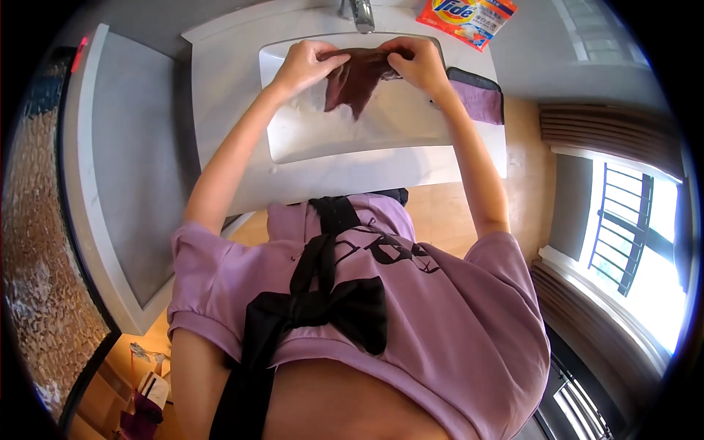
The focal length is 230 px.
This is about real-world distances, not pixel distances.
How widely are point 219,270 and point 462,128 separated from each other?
0.34 meters

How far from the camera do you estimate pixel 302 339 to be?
0.580 ft

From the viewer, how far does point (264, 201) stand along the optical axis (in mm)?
489

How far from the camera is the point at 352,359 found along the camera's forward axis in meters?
0.16

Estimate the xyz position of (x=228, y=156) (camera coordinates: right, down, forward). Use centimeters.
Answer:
(-14.7, -9.8, 24.4)

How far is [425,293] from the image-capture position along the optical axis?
8.65 inches

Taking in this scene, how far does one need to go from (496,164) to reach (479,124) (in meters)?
0.13

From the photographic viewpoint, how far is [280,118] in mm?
472

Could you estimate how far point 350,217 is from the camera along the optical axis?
15.33 inches

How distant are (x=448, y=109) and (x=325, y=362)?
0.32 m

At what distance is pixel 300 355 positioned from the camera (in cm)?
16.2

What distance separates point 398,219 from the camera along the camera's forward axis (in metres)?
0.46

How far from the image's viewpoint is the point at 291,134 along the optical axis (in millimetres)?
505

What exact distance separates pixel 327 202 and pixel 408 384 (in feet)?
1.16

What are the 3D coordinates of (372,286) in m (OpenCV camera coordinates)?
(0.025, 0.048, 0.204)

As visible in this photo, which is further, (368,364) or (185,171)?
(185,171)

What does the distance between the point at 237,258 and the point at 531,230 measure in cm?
220.3

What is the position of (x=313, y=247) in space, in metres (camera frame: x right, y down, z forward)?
(-0.038, 0.016, 0.269)

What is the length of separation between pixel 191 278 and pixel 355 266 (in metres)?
0.18

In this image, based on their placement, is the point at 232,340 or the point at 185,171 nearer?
the point at 232,340
